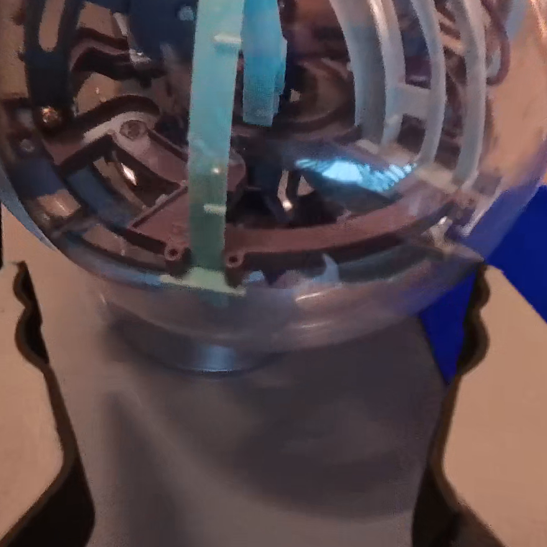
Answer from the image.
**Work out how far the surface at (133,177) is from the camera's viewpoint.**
0.104 meters.

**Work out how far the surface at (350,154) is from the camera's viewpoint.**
0.100 meters.

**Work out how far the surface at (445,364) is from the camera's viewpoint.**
0.246 meters.

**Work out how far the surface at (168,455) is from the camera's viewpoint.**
0.192 meters.

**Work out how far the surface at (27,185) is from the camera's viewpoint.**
0.110 meters.

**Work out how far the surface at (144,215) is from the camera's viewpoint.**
0.105 meters.

